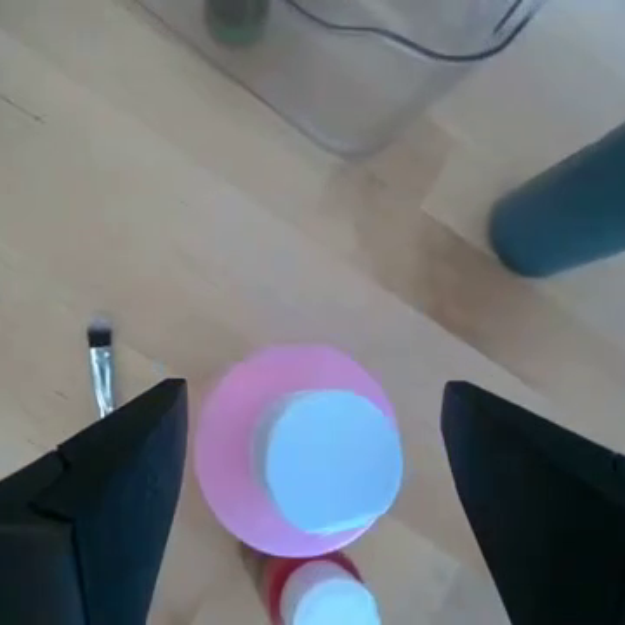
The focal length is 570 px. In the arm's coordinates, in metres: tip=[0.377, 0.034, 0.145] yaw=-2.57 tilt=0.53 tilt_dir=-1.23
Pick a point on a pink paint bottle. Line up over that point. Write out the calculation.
Pink paint bottle: at (306, 448)
Spot straight below the gripper: (322, 404)
Error right in the image ≈ -0.004 m
Error up in the image ≈ -0.008 m
Image right, in the arm's axes = (cos(yaw), sin(yaw)) = (cos(-2.57), sin(-2.57)) = (-0.841, -0.541)
Image up, in the arm's axes = (-sin(yaw), cos(yaw)) = (0.541, -0.841)
Move = error right * image right + error up * image up = -0.004 * (-0.841, -0.541) + (-0.008) * (0.541, -0.841) = (-0.001, 0.009) m
Target = tip + move = (0.377, 0.034) + (-0.001, 0.009) = (0.376, 0.043) m
Distance to move = sqrt((-0.001)^2 + 0.009^2) = 0.009 m
Lined up to begin with (within 0.02 m)? 0.009 < 0.02, so yes
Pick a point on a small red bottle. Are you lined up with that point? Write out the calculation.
Small red bottle: at (316, 598)
Spot straight below the gripper: (322, 404)
Error right in the image ≈ 0.012 m
Error up in the image ≈ -0.057 m
Image right, in the arm's axes = (cos(yaw), sin(yaw)) = (cos(-2.57), sin(-2.57)) = (-0.841, -0.541)
Image up, in the arm's axes = (-sin(yaw), cos(yaw)) = (0.541, -0.841)
Move = error right * image right + error up * image up = 0.012 * (-0.841, -0.541) + (-0.057) * (0.541, -0.841) = (-0.041, 0.041) m
Target = tip + move = (0.377, 0.034) + (-0.041, 0.041) = (0.336, 0.075) m
Distance to move = sqrt((-0.041)^2 + 0.041^2) = 0.058 m
Lined up (within 0.02 m)? 0.058 >= 0.02, so no
